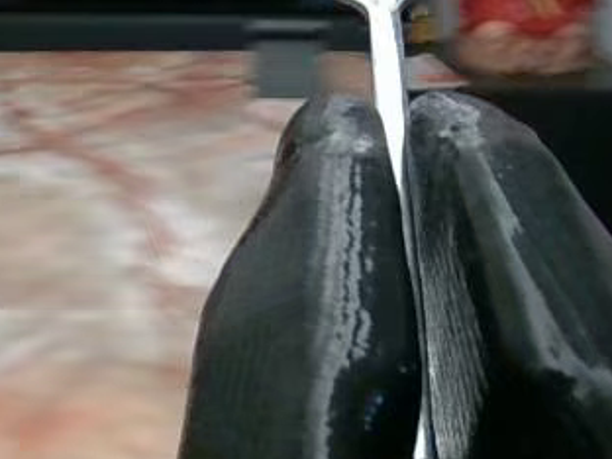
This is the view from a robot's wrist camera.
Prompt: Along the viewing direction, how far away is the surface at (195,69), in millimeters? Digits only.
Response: 834

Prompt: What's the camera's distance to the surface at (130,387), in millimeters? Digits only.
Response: 314

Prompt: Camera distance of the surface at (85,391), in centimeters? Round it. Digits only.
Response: 31

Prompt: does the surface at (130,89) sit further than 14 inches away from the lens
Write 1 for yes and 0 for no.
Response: 1

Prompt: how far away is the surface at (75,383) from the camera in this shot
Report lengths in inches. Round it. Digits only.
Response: 12

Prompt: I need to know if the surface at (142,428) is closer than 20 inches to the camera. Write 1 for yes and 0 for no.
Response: 1

